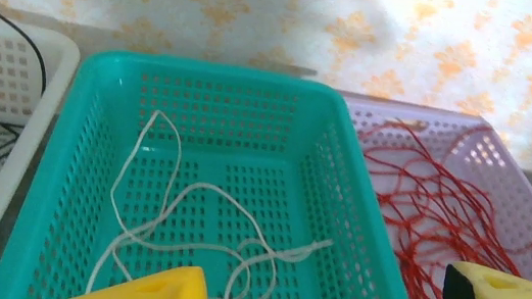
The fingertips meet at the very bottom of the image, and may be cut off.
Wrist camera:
remaining stroke from the fingertips to the teal basket @ (x=267, y=136) ... 35.7 centimetres
sideways alignment to the teal basket @ (x=267, y=136) ... Left: 6.6 centimetres
the white basket @ (x=21, y=105) separation from fingertips ... 43.3 centimetres
